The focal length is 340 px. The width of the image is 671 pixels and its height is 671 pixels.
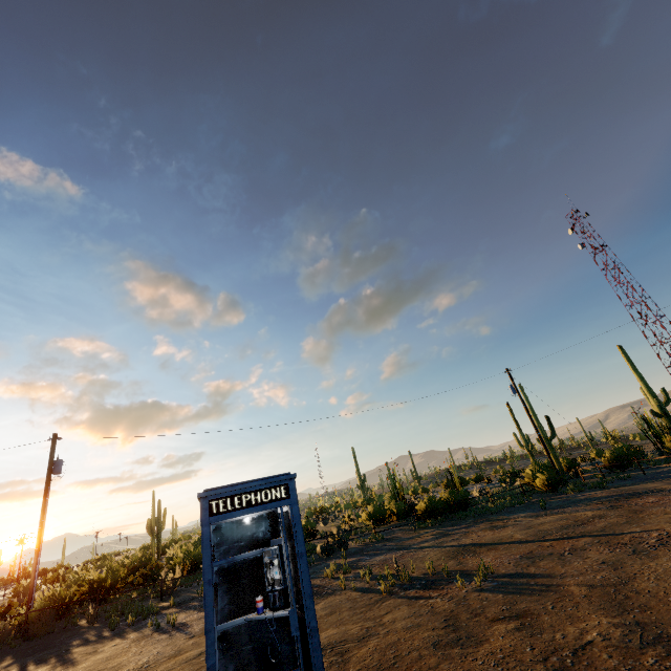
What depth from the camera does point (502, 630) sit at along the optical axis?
531 centimetres

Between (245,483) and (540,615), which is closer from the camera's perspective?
(245,483)

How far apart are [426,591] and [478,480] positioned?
67604 mm

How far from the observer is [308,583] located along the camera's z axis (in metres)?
3.30

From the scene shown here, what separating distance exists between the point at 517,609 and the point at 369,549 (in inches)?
438

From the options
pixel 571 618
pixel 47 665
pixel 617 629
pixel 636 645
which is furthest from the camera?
pixel 47 665

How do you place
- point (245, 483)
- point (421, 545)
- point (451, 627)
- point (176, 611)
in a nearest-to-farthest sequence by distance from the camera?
point (245, 483) < point (451, 627) < point (176, 611) < point (421, 545)

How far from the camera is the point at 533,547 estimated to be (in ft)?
31.9

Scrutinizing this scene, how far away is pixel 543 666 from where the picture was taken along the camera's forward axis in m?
4.14

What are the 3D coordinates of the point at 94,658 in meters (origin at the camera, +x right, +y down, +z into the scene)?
(-6.29, 8.45, 8.77)

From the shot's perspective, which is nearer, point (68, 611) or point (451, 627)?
point (451, 627)

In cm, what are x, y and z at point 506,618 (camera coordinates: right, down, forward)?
(292, 482, 572)

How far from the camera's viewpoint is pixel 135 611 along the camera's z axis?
12250 mm

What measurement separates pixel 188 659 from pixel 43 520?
13.9m

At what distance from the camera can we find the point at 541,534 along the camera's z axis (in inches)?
435

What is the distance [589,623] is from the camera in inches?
193

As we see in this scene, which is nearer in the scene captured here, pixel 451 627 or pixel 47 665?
pixel 451 627

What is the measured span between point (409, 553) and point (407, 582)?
4.50 metres

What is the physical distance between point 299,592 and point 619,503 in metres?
15.6

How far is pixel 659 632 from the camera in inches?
170

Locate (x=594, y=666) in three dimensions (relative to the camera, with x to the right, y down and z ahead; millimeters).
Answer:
(3065, 3907, 3963)

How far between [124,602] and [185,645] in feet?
31.6

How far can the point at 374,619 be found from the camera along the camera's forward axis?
7.11 metres
